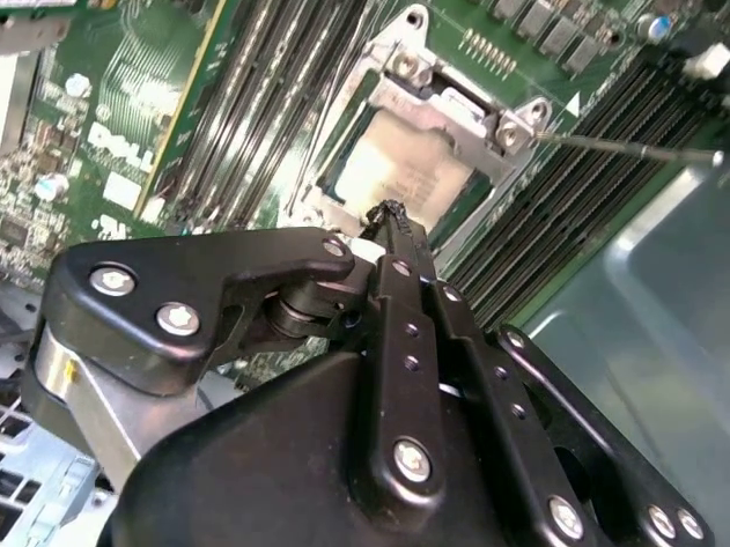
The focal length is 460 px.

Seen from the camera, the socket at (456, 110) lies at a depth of 0.164 meters.
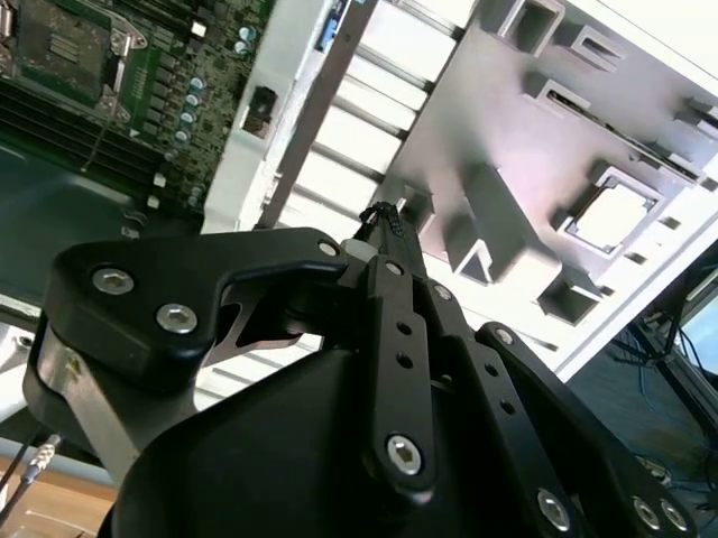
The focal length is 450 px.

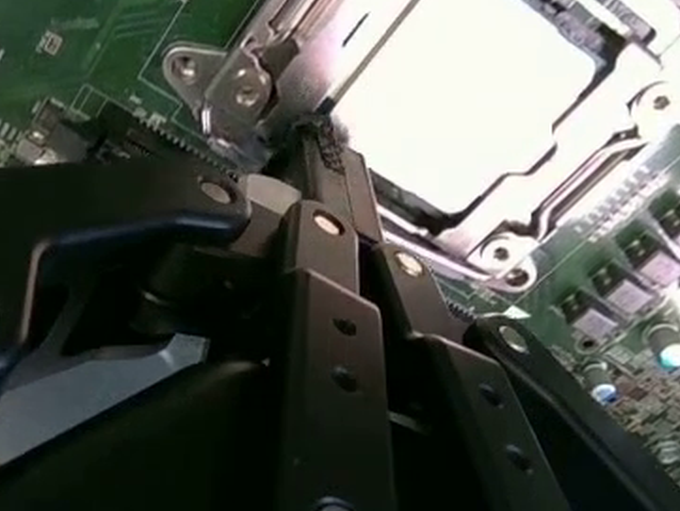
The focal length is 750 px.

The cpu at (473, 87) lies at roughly 0.150 meters from the camera.
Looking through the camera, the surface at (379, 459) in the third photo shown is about 0.078 meters away.
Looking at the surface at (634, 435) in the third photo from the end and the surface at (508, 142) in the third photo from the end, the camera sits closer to the surface at (634, 435) in the third photo from the end.
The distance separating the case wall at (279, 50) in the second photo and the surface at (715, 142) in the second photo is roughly 0.346 meters.
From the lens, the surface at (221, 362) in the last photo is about 0.091 meters away.
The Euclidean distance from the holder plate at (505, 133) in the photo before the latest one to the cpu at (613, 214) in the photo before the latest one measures 0.110 meters.
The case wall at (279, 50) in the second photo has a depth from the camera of 0.163 meters.
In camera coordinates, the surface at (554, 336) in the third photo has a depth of 0.202 meters.
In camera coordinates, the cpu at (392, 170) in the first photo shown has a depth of 0.177 meters.
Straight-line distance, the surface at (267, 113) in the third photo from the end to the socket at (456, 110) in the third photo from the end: 0.069 meters.
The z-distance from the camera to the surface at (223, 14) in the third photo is 0.146 meters.
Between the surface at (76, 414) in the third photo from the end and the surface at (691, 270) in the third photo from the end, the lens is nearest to the surface at (76, 414) in the third photo from the end.
